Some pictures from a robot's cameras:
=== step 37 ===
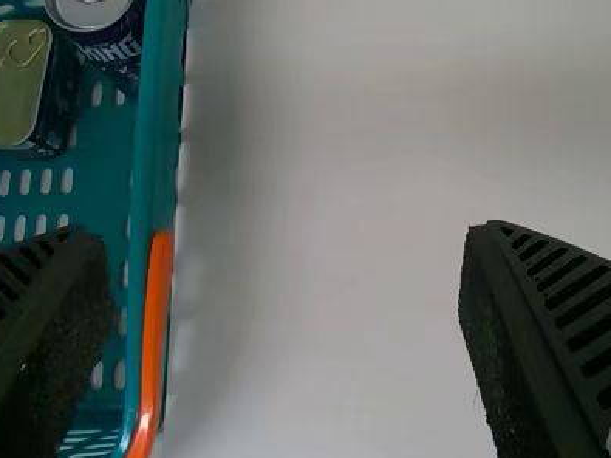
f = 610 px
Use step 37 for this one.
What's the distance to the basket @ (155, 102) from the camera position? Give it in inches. The depth is 10.2 inches.
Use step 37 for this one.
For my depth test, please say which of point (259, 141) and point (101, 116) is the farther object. That would be point (101, 116).
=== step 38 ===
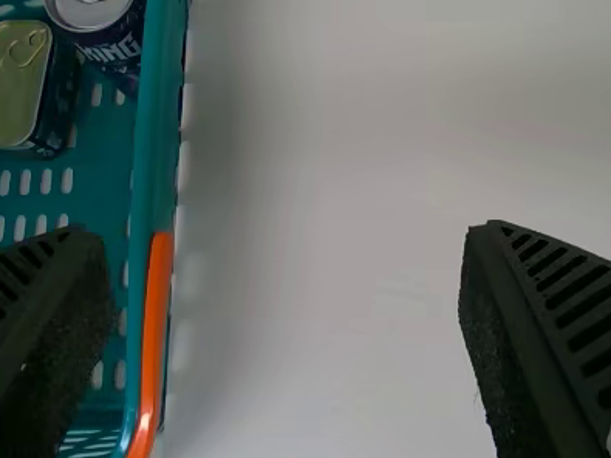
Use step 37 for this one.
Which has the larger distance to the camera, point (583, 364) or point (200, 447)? Point (200, 447) lies farther out.
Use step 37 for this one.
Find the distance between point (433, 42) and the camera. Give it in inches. Its depth is about 12.4 inches.
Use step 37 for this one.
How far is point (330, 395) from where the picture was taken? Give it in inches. Roughly 11.5 inches from the viewpoint.
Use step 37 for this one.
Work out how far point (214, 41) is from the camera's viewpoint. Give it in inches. The camera is 13.0 inches from point (214, 41).
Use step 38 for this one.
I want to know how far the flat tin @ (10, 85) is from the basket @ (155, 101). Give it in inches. About 9.8 inches apart.
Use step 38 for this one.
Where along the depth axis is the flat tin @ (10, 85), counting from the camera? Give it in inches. Maybe 17.6 inches.
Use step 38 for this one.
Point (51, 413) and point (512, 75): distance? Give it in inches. roughly 11.0 inches
